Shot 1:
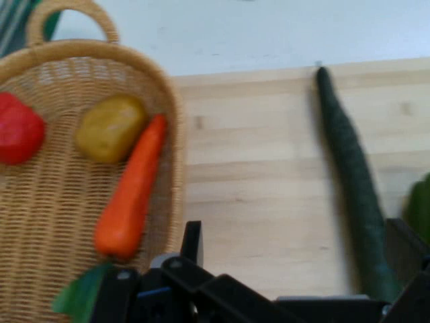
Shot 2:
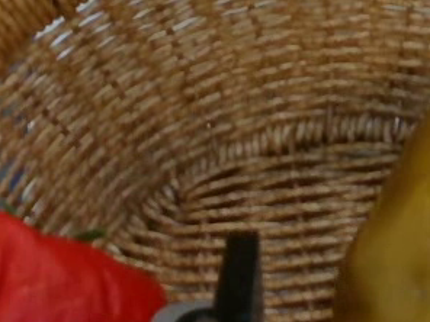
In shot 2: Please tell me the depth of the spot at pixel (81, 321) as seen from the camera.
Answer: 19.8 centimetres or so.
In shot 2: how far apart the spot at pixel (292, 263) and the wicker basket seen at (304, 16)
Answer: Close to 6.9 centimetres.
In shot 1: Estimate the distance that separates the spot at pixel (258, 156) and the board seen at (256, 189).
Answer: They're about 4.3 centimetres apart.
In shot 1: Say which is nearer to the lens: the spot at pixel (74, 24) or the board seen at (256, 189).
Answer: It looks like the board seen at (256, 189) is nearer.
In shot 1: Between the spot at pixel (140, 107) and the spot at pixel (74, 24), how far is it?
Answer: Around 27.2 centimetres, point to point.
